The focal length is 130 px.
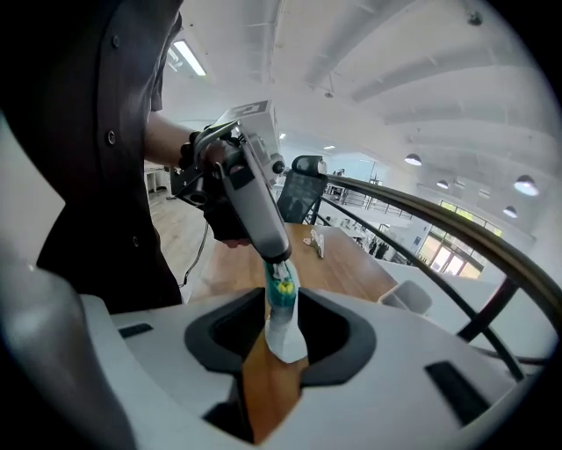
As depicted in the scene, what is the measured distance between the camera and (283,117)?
11.503ft

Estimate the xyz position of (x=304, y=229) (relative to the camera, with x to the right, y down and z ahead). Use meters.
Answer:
(0.114, 0.040, 0.626)

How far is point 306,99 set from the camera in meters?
3.08

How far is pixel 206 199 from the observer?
5.63 inches

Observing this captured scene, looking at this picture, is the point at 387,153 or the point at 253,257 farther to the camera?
the point at 387,153

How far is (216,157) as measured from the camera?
11.8 cm

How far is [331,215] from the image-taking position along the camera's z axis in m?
4.65

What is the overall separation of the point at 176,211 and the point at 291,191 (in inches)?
97.32

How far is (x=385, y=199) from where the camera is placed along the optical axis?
55.8 centimetres

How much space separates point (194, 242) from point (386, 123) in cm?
627.7

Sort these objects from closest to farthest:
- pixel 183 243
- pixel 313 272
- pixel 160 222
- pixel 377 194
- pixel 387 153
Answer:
pixel 313 272
pixel 377 194
pixel 183 243
pixel 160 222
pixel 387 153

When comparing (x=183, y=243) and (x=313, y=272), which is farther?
(x=183, y=243)

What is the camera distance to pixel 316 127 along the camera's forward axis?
3.72 m

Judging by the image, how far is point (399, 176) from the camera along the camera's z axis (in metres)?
4.30

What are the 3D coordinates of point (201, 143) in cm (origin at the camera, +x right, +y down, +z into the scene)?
(-7.4, -7.3, 10.3)

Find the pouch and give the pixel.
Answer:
(285, 338)

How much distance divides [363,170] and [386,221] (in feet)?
8.34

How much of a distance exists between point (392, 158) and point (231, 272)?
647.5 centimetres
